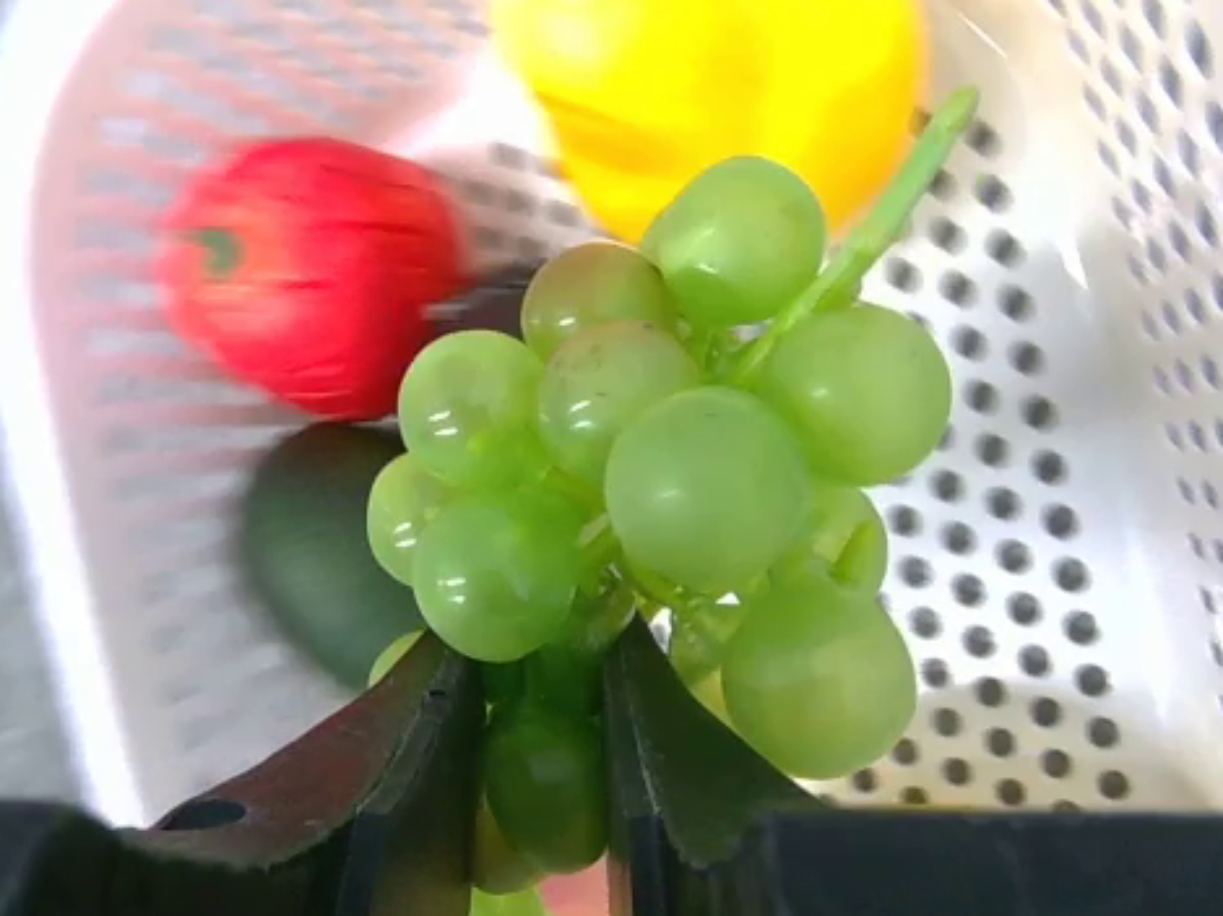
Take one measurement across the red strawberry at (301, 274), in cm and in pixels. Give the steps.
Physical size ≈ 5.9 cm
Endpoints: (234, 378), (381, 151)
Size in the image = √((381 - 234)² + (378 - 151)²) = 270 px
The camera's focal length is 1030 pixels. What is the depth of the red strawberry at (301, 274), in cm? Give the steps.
Distance = focal length × physical size / size in the image = 1030 × 5.9 / 270 = 22.5 cm
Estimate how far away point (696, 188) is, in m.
0.126
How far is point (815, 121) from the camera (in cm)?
18.0
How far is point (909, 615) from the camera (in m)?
0.235
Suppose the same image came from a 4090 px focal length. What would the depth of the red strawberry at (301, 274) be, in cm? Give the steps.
Distance = focal length × physical size / size in the image = 4090 × 5.9 / 270 = 89.4 cm
